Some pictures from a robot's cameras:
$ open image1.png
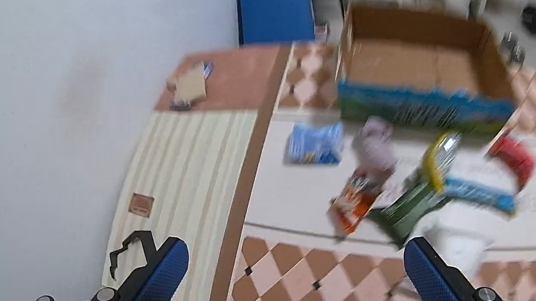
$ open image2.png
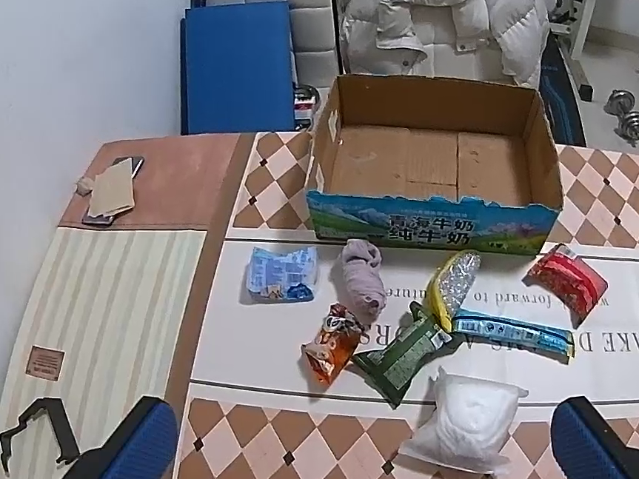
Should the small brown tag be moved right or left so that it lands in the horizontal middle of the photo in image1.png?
right
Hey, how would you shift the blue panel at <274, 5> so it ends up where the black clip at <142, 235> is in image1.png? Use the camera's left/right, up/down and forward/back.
left 25.7 cm; down 83.3 cm; back 46.7 cm
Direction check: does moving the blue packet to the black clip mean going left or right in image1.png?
left
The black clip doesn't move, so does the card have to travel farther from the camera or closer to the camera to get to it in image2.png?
closer
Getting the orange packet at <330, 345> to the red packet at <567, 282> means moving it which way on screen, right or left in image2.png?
right
